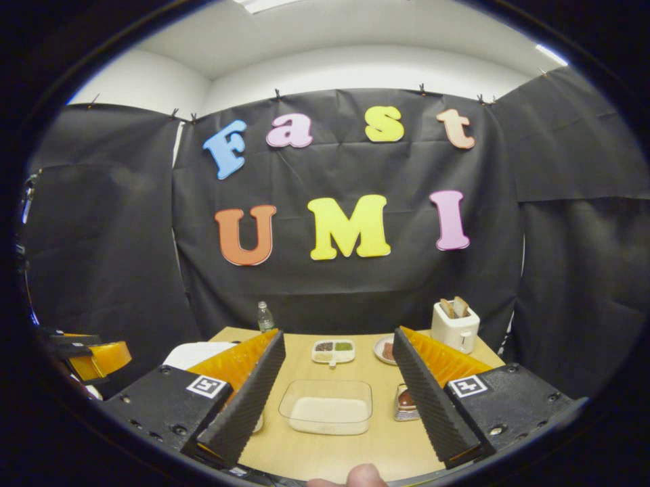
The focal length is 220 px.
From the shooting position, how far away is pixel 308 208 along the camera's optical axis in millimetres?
996

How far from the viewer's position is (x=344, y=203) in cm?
98.4

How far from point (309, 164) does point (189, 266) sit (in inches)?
34.09

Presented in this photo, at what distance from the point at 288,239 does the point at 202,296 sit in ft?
2.005

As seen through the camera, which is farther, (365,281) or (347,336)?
(365,281)

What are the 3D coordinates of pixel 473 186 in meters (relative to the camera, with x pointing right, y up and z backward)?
(0.742, 0.335, -0.871)

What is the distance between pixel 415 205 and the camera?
939mm

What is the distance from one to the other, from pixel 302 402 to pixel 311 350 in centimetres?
30.1

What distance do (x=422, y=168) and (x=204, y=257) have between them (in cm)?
119.5

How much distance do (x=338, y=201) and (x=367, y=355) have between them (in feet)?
2.479

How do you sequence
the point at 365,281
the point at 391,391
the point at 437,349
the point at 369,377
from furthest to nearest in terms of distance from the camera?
the point at 365,281, the point at 369,377, the point at 391,391, the point at 437,349

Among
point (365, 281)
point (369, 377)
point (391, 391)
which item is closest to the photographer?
point (391, 391)

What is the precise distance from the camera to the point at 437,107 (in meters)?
0.908

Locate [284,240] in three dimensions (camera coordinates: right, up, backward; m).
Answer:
(-0.188, 0.016, -0.988)

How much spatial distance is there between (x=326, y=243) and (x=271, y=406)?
30.47 inches

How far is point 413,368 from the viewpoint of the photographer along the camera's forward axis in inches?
3.62

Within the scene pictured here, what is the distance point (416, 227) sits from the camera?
0.930 metres

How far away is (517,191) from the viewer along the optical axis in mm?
796

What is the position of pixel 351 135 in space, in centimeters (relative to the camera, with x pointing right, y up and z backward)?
(12.7, 62.1, -96.9)

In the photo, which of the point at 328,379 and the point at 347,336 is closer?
the point at 328,379

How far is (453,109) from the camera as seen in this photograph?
0.888 m

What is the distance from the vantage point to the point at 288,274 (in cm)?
98.7

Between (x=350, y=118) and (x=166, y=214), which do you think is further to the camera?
(x=350, y=118)
